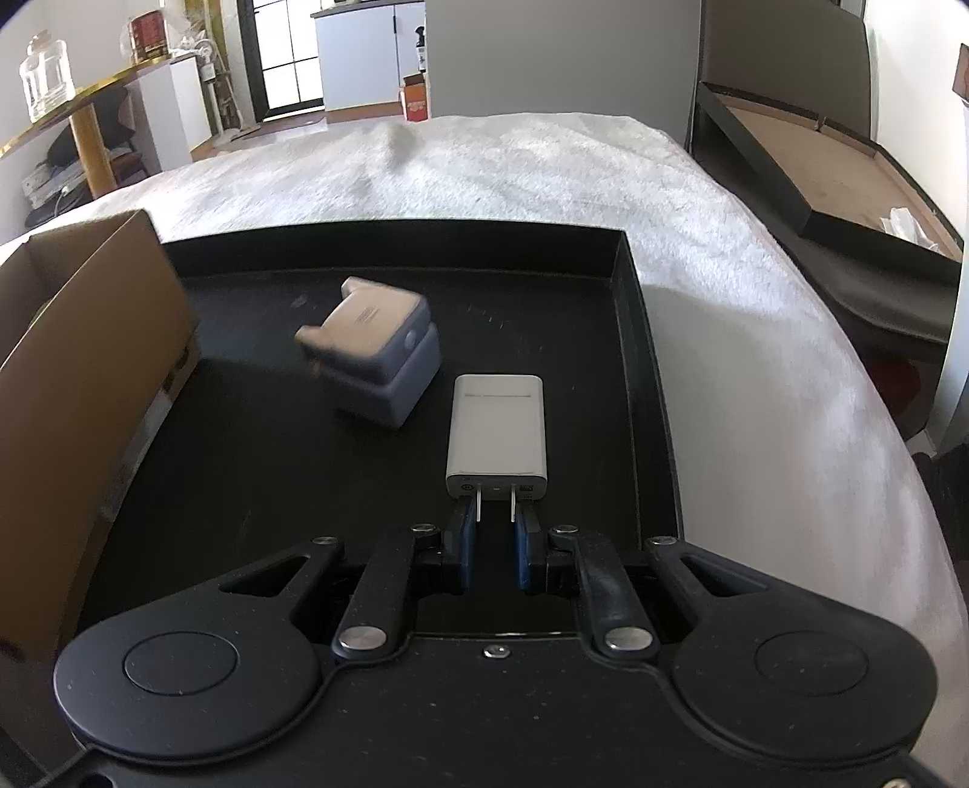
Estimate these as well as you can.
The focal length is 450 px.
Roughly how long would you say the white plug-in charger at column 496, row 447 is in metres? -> Approx. 0.039m
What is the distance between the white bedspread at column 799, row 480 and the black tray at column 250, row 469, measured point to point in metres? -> Approx. 0.221m
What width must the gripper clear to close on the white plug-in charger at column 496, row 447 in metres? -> Approx. 0.027m
